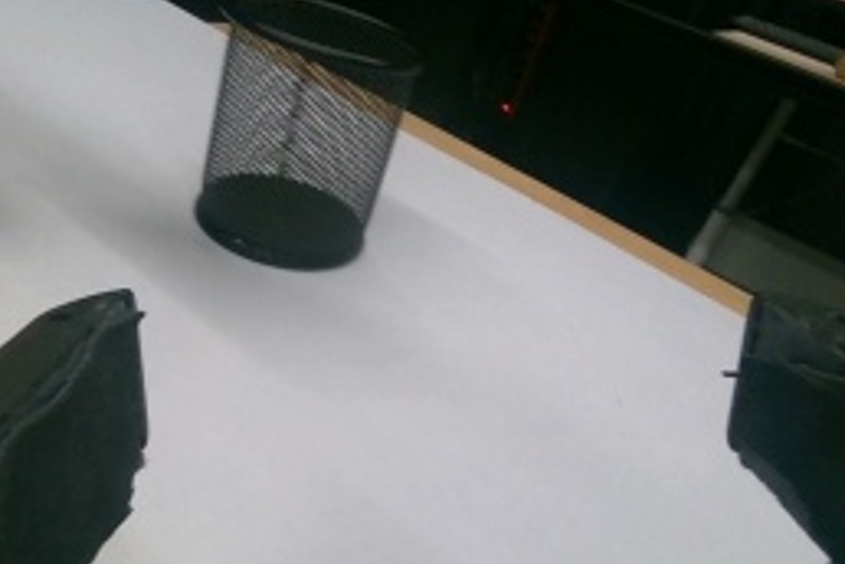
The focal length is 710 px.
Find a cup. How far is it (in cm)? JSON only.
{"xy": [299, 132], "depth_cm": 28.6}
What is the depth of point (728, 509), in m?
0.262
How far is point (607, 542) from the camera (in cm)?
23.1
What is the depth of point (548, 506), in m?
0.238
